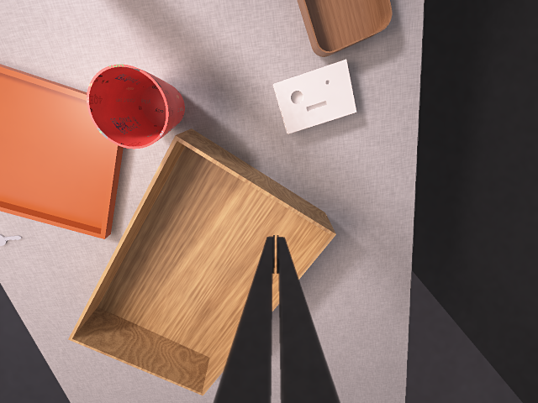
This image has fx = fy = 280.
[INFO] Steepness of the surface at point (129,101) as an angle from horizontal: 83°
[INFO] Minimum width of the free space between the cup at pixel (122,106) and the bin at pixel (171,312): 0.9 cm
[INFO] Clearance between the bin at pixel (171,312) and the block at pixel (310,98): 7.5 cm
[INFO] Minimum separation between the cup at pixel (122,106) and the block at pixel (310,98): 12.9 cm
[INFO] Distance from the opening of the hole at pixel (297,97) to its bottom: 0.8 cm
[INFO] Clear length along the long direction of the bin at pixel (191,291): 39.3 cm
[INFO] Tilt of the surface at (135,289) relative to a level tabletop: 0°
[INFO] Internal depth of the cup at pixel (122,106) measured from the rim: 10.8 cm
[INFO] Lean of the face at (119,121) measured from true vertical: 6°
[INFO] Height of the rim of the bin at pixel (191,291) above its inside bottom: 7.6 cm
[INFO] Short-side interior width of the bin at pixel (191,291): 24.7 cm
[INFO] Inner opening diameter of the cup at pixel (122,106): 8.4 cm
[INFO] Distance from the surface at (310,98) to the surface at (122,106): 25.2 cm
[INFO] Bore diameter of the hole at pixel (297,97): 1.7 cm
